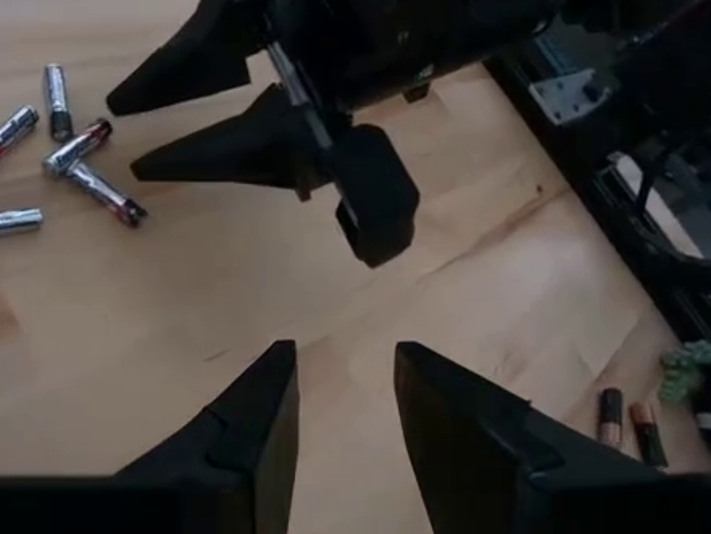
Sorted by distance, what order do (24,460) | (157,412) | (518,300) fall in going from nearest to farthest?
(24,460) → (157,412) → (518,300)

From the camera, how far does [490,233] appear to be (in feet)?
1.422

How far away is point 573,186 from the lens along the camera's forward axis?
554 millimetres

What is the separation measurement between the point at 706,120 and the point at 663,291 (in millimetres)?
160

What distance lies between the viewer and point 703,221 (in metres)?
3.140

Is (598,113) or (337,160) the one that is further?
(598,113)

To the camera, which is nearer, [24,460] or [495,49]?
[24,460]

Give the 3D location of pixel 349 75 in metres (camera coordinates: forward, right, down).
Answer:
(0.217, -0.003, -0.079)

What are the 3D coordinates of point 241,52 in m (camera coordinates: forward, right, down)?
(0.246, -0.055, -0.103)

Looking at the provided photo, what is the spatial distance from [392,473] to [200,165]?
18.6 centimetres

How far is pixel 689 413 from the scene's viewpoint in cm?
48.3

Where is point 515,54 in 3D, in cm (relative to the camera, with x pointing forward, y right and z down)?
(58.8, 17.1, -23.1)

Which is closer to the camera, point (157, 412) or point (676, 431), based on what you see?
point (157, 412)

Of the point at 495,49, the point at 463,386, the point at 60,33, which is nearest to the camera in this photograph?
the point at 463,386

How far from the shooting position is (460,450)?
3.02 inches

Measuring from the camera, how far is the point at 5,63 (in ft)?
0.821

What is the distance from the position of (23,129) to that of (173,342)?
0.126 metres

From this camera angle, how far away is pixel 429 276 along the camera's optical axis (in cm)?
36.7

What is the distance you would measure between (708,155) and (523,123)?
118.16 inches

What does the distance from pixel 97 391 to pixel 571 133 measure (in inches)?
19.69

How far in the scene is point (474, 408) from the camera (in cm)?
7.6

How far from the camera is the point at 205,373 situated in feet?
0.798

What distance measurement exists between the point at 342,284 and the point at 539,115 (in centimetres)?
34.4
